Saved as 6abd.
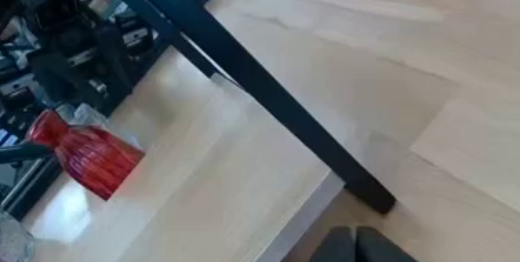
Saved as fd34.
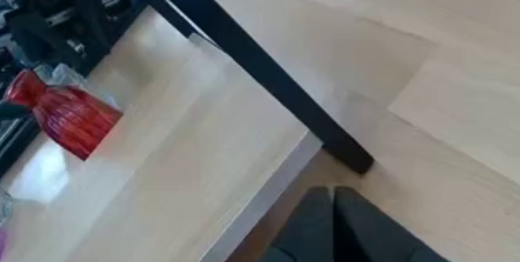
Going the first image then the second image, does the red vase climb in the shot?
Yes
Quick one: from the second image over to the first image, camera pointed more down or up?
Up
